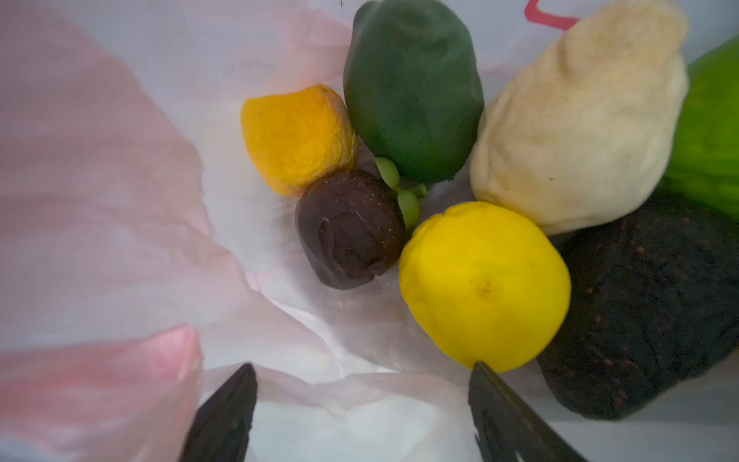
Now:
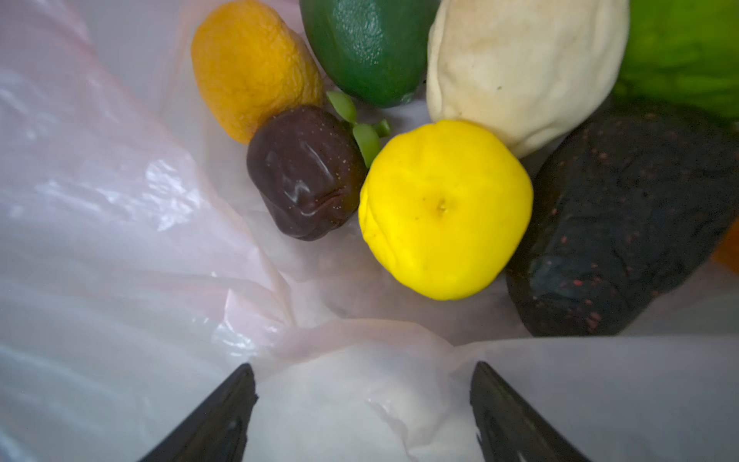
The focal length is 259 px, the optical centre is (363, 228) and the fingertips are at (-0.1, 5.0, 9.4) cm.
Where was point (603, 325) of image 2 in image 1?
[628, 404]
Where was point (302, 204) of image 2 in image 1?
[348, 265]
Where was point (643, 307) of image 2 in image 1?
[664, 392]
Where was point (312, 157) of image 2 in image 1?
[362, 227]
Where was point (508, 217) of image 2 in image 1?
[549, 309]
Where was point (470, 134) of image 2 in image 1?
[515, 225]
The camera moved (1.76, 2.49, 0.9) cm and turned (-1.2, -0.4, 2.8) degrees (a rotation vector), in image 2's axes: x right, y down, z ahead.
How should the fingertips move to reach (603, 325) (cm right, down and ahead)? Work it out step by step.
In image 1: (628, 404)
Lens distortion: small, but non-square pixels can throw off triangulation
Estimated depth ≈ 8.4 cm
Right of the camera ≈ 7.8 cm
Down from the camera ≈ 2.9 cm
Offset = (right, down, depth) − fingertips = (7.8, 2.9, 8.4) − (-0.1, 5.0, 9.4) = (7.9, -2.1, -1.0) cm
Between the fingers? no
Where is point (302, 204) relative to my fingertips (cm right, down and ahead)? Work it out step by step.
In image 1: (348, 265)
Lens distortion: small
Without the rotation = (348, 265) rotated by (1.2, 0.4, -2.8) degrees = (352, 260)
Shift in y = 260 − 204 = 56 px
Pixels from centre = 260 − 228 = 32 px
Depth = (focal length × move down − pixels from centre × move ahead) ÷ shift = (259 × 2.49 − 32 × 0.9) ÷ 56 = (644.91 − 28.8) ÷ 56 = 616.11 ÷ 56 = 11.0 cm
Right of the camera = (x − centre x) × depth ÷ focal length = (302 − 363) × 11.0 ÷ 259 = -2.6 cm
Down from the camera = (y − centre y) × depth ÷ focal length = (204 − 228) × 11.0 ÷ 259 = -1.0 cm
Offset = (right, down, depth) − fingertips = (-2.6, -1.0, 11.0) − (-0.1, 5.0, 9.4) = (-2.5, -6.0, 1.6) cm
Between the fingers? no
